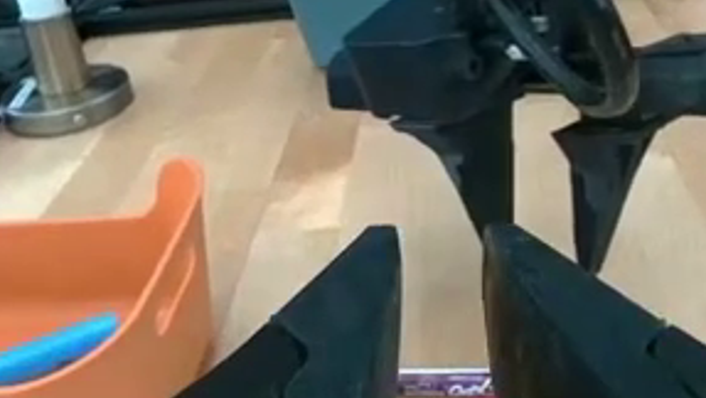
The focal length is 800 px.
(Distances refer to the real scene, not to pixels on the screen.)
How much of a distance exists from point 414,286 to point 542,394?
308 mm

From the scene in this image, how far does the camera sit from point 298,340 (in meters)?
0.072

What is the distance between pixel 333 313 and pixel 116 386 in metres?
0.208

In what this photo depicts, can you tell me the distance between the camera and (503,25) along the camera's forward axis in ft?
0.868

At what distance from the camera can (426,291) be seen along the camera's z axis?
386mm

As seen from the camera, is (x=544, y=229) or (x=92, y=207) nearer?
(x=544, y=229)

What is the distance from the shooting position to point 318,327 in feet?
0.245

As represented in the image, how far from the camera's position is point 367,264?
91 millimetres

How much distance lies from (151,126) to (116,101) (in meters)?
0.051

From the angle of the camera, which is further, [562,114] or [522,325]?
[562,114]

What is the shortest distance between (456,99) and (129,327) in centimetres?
13.8

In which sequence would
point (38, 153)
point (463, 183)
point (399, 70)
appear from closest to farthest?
point (399, 70), point (463, 183), point (38, 153)

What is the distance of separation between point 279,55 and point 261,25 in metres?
0.087

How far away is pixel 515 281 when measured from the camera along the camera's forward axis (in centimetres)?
8.8

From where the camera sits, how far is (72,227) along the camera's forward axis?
1.253 ft

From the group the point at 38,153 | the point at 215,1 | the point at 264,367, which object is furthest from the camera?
the point at 215,1

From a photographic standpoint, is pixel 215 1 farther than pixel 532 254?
Yes

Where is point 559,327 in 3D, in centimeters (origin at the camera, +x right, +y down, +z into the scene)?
(2.0, 1.2, 7.6)

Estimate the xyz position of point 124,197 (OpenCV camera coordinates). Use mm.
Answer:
(-142, -2, 501)

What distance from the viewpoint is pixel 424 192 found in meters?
0.462

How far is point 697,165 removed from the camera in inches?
17.60

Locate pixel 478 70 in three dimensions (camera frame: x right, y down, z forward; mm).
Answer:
(44, -46, 278)

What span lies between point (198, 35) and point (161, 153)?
0.244 meters
